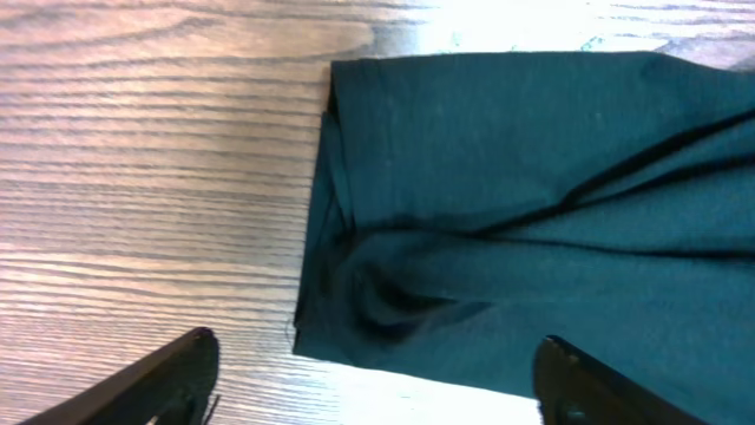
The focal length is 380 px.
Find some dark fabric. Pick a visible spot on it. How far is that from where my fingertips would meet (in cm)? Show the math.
Where the fingertips would meet: pixel (374, 348), depth ~ 9.5 cm
Dark fabric: pixel (533, 207), depth ~ 18.6 cm
Forward = object depth - fingertip depth = 18.6 - 9.5 = 9.1 cm
Right of the fingertips ~ 7.6 cm
Down from the fingertips ~ -3.7 cm
Total distance = sqrt(forward**2 + right**2 + down**2) = sqrt(9.1**2 + 7.6**2 + (-3.7)**2) = 12.4 cm
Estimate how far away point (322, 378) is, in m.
0.225
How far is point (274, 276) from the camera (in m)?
0.208
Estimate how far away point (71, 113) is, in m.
0.189
